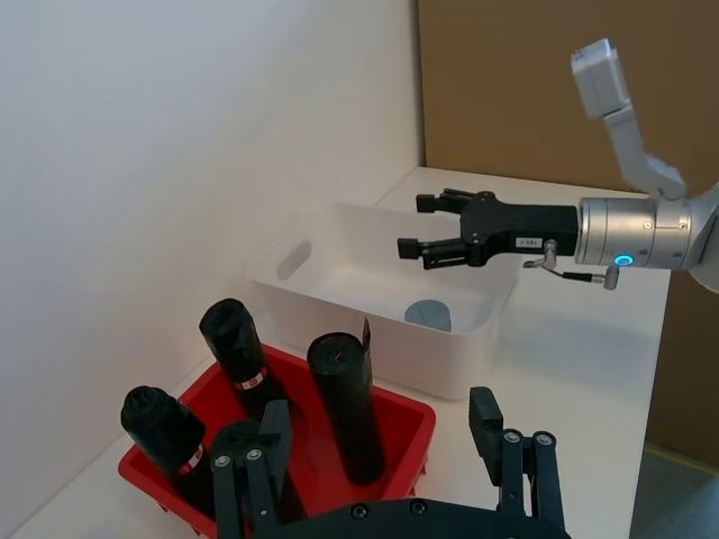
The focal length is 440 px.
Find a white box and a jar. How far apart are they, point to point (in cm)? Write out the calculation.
White box: at (413, 365), depth ≈ 46.0 cm
Jar: at (427, 316), depth ≈ 47.4 cm
Gap across the image ≈ 5.2 cm
Depth gap = 47.4 − 46.0 = 1.4 cm
Straight-line distance = √(gap across the image² + depth gap²) = √(5.2² + 1.4²) = 5.4 cm
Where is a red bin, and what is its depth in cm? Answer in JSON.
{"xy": [421, 417], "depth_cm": 39.2}
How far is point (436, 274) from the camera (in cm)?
61.8
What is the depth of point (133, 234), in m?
0.460
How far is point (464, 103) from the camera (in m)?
0.874
